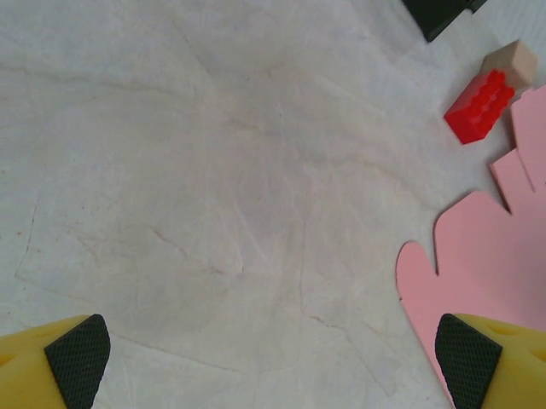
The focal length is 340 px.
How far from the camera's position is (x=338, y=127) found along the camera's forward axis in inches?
9.27

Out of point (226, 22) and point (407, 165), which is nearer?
point (226, 22)

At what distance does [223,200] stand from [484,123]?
22.4 cm

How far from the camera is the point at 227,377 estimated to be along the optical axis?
187 millimetres

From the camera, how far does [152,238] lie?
0.179 m

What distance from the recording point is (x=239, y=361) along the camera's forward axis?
191 millimetres

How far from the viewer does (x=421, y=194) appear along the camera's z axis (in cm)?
26.2

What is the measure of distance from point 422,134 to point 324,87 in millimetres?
95

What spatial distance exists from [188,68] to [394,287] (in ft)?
0.663

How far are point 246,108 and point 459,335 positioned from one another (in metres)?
0.168

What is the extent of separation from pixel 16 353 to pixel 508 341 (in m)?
0.103

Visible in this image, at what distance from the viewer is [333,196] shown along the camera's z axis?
0.228 metres

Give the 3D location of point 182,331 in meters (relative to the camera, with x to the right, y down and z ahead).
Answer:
(-0.046, 0.068, 0.180)

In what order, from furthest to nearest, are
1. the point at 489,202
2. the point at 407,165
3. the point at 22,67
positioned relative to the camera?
the point at 489,202 > the point at 407,165 > the point at 22,67

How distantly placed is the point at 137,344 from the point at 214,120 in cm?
13.0

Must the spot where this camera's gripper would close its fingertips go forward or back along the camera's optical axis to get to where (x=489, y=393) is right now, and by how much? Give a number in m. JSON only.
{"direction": "back", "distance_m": 0.021}

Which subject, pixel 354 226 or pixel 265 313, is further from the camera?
pixel 354 226

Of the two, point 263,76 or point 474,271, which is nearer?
point 263,76

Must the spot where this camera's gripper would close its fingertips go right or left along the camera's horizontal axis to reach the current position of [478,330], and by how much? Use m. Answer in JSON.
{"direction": "right", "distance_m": 0.047}

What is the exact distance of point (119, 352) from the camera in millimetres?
167

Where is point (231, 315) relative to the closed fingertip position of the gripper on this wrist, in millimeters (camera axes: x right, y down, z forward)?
(-22, 28, 99)

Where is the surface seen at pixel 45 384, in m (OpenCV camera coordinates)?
(-0.046, 0.037, 0.069)

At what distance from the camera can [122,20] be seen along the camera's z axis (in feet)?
0.603

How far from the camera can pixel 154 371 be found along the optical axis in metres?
0.172

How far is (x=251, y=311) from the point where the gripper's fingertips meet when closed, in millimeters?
108

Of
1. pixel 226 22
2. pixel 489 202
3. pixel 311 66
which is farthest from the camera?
pixel 489 202

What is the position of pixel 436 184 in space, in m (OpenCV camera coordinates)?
(0.136, -0.017, 0.270)
